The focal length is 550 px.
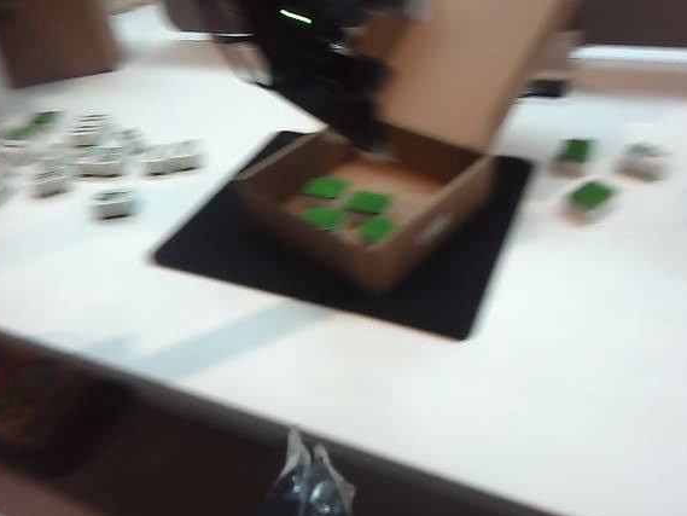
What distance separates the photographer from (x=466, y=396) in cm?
42.6

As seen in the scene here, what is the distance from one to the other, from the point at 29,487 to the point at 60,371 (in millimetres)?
280

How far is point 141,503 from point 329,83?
1.117 metres

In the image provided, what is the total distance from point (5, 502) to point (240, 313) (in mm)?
1091

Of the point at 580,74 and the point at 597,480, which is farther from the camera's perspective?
the point at 580,74

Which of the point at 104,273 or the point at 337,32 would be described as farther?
the point at 104,273

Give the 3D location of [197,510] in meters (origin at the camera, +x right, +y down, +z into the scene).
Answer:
(-0.306, 0.530, 1.177)

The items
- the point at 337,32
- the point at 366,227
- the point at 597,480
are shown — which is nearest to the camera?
the point at 597,480

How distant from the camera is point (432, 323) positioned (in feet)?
1.589

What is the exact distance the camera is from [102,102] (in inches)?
37.14

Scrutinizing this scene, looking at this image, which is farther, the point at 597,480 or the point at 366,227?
the point at 366,227

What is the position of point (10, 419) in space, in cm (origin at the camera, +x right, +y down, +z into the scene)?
(-68.7, 33.4, 116.4)

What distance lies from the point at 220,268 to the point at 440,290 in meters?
0.229

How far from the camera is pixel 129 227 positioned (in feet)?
2.149

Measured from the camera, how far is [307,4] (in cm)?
38.5

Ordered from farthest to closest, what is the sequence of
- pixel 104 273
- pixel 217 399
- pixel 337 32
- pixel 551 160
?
pixel 551 160, pixel 104 273, pixel 217 399, pixel 337 32

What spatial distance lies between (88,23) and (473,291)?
877 mm

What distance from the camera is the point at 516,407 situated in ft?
1.358

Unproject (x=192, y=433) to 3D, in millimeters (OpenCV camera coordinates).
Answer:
(-356, 413, 1321)

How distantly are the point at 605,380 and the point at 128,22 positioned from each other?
1.259 metres

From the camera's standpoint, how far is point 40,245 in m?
0.650

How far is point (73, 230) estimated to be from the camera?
0.665m

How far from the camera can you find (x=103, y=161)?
0.742 m
